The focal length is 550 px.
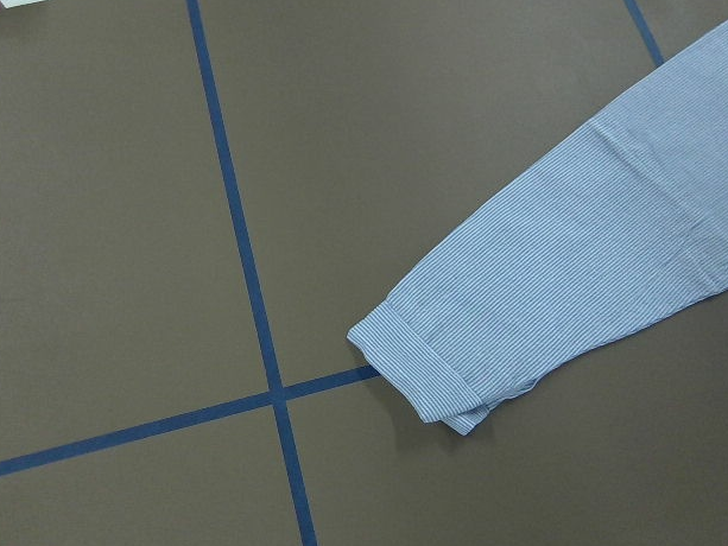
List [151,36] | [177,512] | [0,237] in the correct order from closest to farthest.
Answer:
[177,512] → [0,237] → [151,36]

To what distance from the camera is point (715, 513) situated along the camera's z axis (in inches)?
15.73

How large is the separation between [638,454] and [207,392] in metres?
0.324

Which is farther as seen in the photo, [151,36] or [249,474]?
[151,36]

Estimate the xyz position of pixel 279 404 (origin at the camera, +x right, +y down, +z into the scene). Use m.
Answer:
(-0.063, 0.098, 0.411)

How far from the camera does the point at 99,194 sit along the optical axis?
0.452m

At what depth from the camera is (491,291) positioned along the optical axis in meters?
0.437

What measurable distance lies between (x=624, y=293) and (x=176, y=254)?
14.11 inches

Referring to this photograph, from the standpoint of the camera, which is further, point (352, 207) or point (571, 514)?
point (352, 207)

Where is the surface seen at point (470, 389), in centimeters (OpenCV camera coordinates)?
(7.7, 8.5, 40.0)

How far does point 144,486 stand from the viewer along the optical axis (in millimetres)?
392

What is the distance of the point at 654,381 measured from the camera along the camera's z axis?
0.425 metres

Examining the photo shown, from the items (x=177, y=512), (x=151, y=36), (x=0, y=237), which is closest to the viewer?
(x=177, y=512)

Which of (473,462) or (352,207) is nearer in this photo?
(473,462)

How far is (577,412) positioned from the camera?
41.6 centimetres

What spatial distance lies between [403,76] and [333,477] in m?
0.341

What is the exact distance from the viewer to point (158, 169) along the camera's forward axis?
1.507ft

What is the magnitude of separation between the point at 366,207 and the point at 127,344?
215mm

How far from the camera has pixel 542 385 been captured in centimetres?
42.1

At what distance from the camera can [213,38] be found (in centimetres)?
49.6

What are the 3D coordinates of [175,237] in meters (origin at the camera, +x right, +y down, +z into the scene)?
(-0.152, -0.028, 0.443)

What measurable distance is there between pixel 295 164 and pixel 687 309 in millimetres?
339

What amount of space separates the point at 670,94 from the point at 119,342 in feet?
1.681
